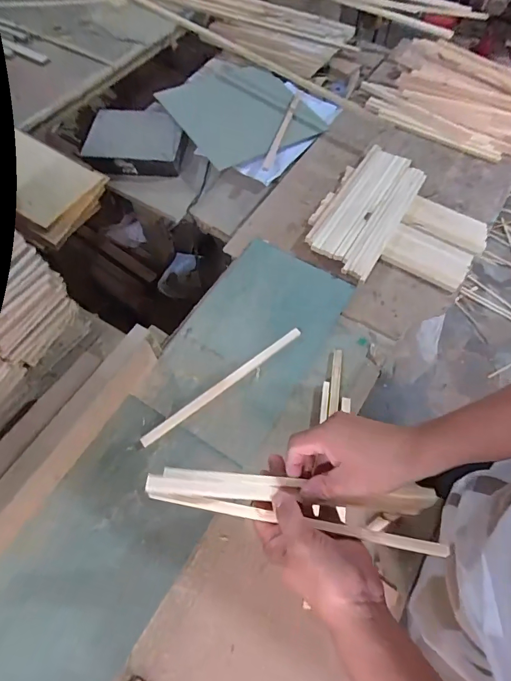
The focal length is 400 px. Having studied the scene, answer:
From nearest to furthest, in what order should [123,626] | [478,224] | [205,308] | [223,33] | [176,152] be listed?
[123,626]
[205,308]
[478,224]
[176,152]
[223,33]

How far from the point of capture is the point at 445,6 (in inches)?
42.50

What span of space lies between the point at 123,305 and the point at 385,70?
962 mm

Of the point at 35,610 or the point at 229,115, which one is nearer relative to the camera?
the point at 35,610

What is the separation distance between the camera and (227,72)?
1.047 m

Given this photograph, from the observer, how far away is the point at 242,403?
23.94 inches

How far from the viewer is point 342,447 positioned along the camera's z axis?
39.2 cm

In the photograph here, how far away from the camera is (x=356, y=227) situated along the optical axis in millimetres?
748

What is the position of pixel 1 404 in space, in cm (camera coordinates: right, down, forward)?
(-38.6, 9.7, 60.8)

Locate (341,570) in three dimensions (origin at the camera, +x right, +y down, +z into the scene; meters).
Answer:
(0.073, 0.195, 0.340)

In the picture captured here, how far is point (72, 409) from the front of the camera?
576mm

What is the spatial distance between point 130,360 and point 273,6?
1.077 meters

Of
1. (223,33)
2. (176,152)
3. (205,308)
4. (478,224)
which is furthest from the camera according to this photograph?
(223,33)

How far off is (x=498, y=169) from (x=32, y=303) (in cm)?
92.7

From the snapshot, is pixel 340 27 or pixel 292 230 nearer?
pixel 292 230

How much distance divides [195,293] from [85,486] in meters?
0.777

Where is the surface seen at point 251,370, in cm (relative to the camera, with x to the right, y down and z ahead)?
(-0.6, 4.7, 62.9)

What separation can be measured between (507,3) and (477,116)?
1.880 m

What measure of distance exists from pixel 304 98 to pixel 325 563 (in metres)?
1.023

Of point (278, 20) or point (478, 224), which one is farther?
point (278, 20)

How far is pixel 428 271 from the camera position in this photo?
73.1 cm

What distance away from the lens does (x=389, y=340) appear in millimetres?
678

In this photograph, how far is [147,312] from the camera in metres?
1.236
